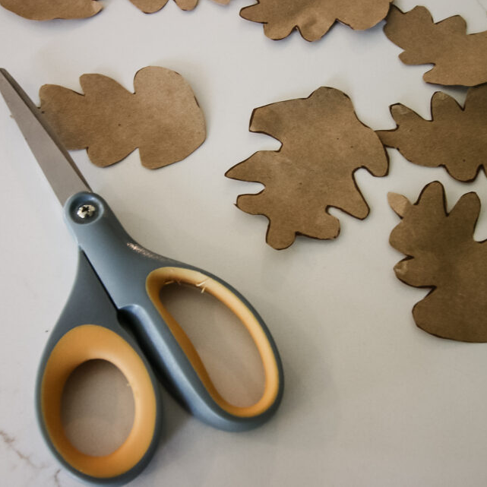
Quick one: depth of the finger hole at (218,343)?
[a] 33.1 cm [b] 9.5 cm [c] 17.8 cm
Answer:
a
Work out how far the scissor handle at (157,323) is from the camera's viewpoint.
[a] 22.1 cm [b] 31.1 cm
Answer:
b
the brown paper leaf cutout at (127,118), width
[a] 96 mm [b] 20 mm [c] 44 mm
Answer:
c
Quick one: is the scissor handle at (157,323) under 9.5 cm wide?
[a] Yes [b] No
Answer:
a
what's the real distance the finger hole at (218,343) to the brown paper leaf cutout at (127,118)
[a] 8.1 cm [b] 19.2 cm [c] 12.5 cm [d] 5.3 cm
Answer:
c
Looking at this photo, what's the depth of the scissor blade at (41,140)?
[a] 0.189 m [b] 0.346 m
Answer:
b
